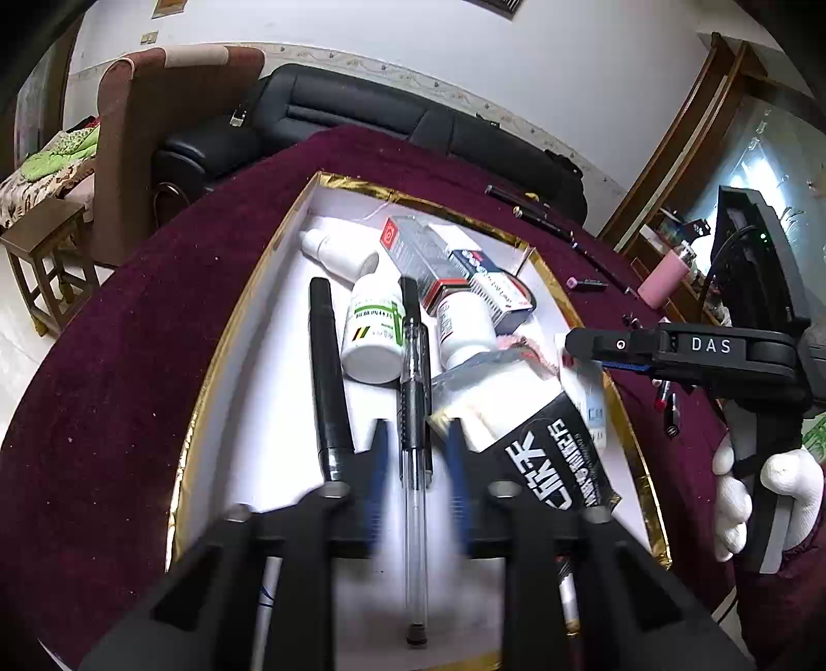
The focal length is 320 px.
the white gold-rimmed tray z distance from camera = 0.117 metres
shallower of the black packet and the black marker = the black packet
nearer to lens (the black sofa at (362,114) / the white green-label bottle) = the white green-label bottle
